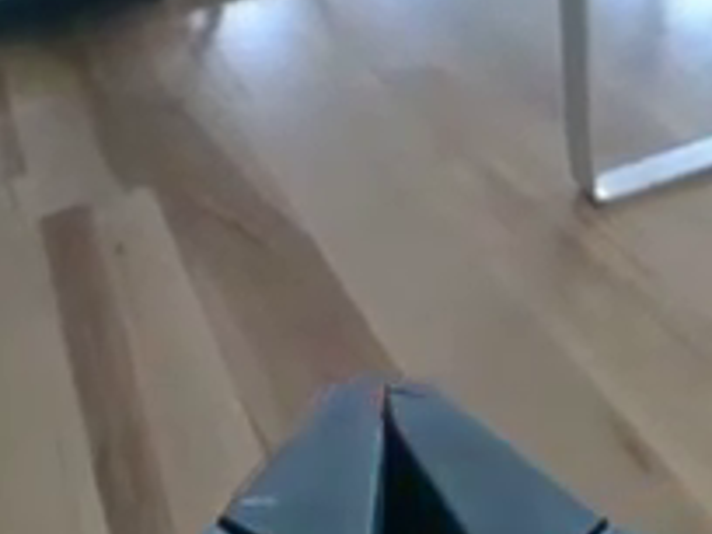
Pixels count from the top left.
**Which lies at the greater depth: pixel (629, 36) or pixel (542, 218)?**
pixel (629, 36)

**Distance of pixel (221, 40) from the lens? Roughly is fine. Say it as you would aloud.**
fifty-five centimetres

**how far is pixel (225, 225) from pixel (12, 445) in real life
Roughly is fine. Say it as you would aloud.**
twelve centimetres

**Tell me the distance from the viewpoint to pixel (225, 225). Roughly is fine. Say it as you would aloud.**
forty centimetres

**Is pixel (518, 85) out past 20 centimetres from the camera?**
yep

